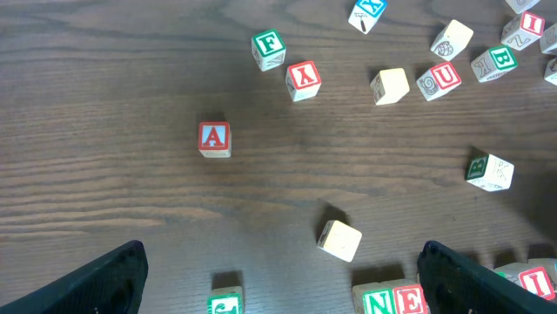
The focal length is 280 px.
### If you faced the camera, which of your ears, left or right, would be nearer to the green-lettered cube seen at x=490, y=170?
left

### Which vertical edge of the frame is the closest one to the green-lettered cube seen at x=490, y=170, right or left?
right

